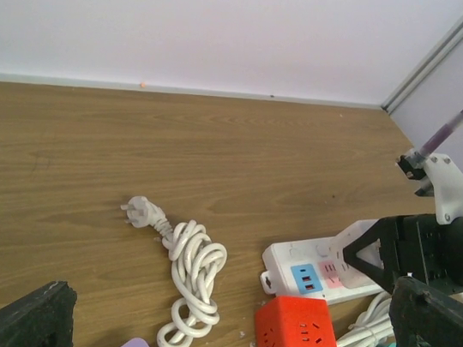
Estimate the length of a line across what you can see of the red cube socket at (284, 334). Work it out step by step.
True span ≈ 7.9 cm
Edges: (255, 339), (332, 328)
Apparent span = √((332 - 255)² + (339 - 328)²) = 78 px
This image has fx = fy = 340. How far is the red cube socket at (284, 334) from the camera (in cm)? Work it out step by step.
Distance = focal length × true span / apparent span = 340 × 7.9 / 78 = 34.4 cm
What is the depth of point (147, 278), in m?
0.35
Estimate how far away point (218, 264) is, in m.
0.36
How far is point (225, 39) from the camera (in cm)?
55.0
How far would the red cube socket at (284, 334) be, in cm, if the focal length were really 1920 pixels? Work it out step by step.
Distance = focal length × true span / apparent span = 1920 × 7.9 / 78 = 194.5 cm
